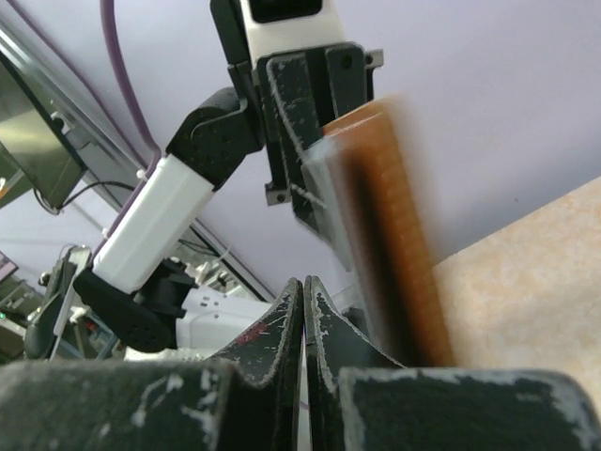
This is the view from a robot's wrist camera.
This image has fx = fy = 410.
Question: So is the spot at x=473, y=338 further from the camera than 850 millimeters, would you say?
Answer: no

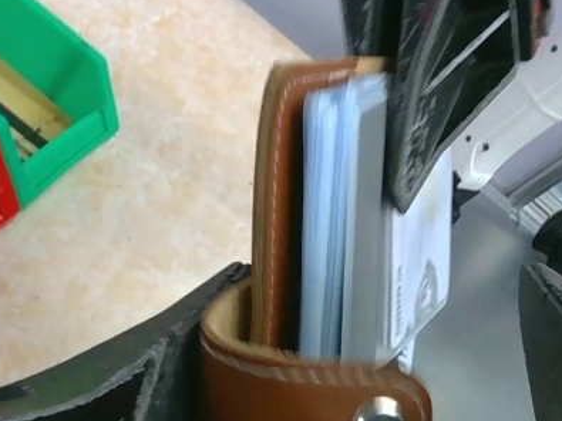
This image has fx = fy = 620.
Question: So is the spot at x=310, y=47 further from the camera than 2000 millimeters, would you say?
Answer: no

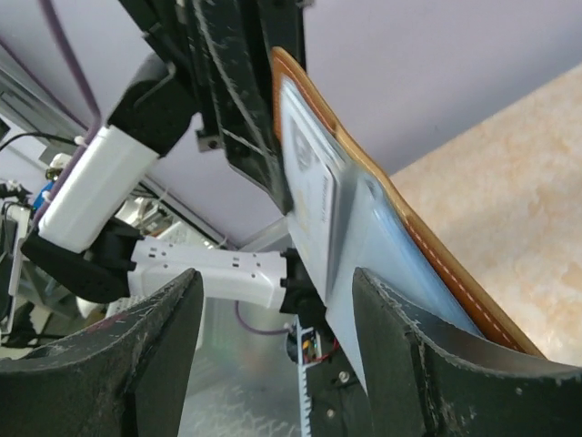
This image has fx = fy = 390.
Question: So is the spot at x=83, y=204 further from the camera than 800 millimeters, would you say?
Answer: no

